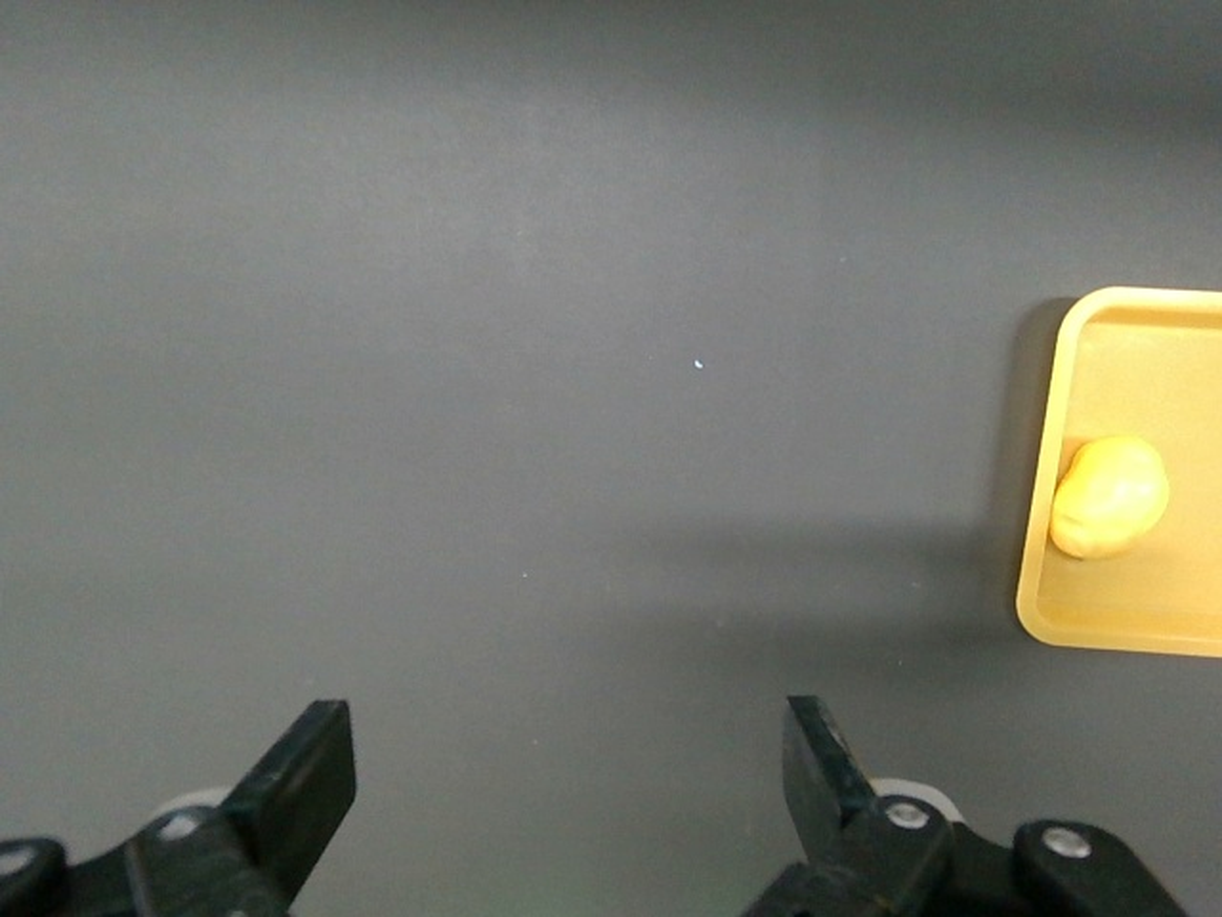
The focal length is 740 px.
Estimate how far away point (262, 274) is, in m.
0.563
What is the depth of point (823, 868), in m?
0.088
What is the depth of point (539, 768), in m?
0.622
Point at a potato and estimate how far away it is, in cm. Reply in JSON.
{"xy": [1108, 497], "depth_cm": 50.9}
